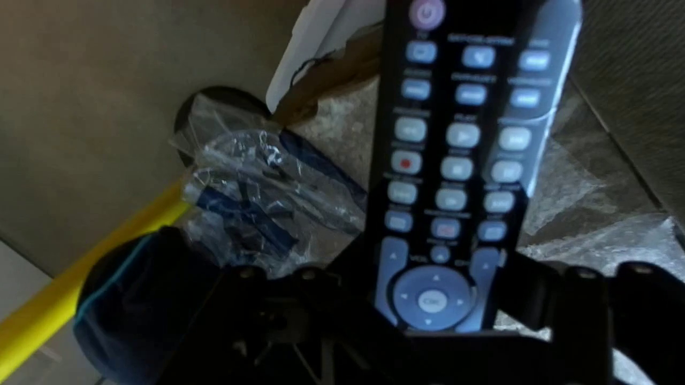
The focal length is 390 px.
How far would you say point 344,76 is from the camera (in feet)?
1.407

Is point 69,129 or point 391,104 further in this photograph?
point 69,129

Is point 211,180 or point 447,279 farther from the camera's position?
point 211,180

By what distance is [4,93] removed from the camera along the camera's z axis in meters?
1.240

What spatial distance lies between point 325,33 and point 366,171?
0.499 meters

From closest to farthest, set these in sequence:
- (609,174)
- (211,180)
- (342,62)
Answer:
(609,174) → (211,180) → (342,62)

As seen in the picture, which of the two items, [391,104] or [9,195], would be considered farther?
[9,195]

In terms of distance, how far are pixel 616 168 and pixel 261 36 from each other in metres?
0.809

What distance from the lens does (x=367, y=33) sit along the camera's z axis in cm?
48.7

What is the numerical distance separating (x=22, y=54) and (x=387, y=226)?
1.451 m

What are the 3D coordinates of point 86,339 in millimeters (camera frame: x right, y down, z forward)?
(-265, 149, 403)

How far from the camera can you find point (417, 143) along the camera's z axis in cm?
12.1

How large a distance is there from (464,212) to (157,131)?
120.6 centimetres

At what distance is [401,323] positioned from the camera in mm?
142

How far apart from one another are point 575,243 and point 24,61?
146.7 centimetres

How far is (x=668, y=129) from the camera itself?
203 millimetres

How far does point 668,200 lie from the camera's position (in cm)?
25.7

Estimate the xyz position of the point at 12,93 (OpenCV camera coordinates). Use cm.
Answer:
(-104.4, -31.6, 123.3)

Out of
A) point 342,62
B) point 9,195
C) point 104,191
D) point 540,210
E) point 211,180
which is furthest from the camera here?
point 9,195

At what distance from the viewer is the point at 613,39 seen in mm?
191

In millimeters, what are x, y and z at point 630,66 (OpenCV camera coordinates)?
(141, -63, 194)

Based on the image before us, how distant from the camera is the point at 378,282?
0.140 m

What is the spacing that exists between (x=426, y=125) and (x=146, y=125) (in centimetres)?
122.0
